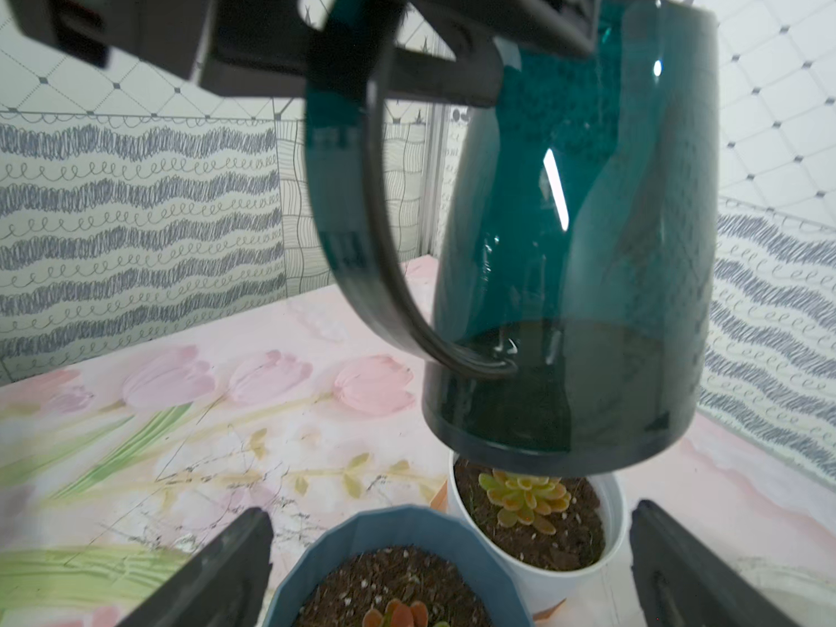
The gripper, to aim squarely at the orange succulent at (396, 625), must move in the image down.
The lateral move that lines the hand up with the yellow-green succulent at (529, 498) is 5.8 cm right.
Measured against the claw, the orange succulent at (396, 625) lies left.
Only counting the approach direction, the orange succulent at (396, 625) is forward of the fingertip plane by 4.5 cm.
The camera is separated from the yellow-green succulent at (529, 498) by 26.5 cm.
